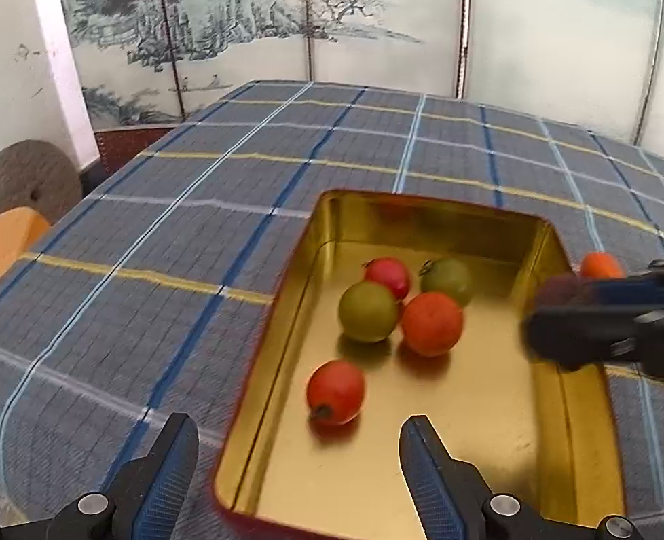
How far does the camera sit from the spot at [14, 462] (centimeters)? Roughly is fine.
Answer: 18 cm
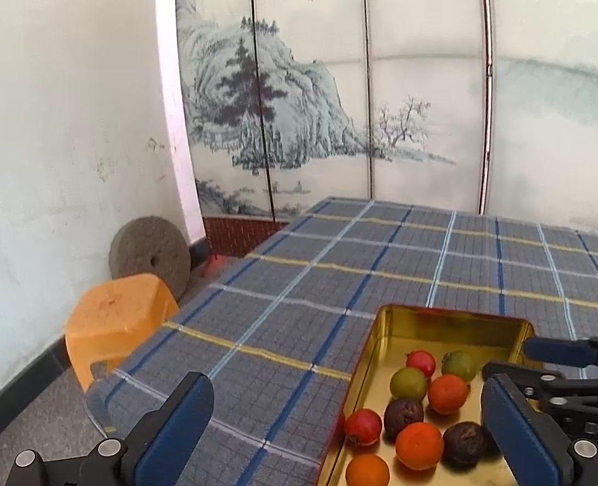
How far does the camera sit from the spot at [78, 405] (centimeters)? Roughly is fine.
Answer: 106 cm
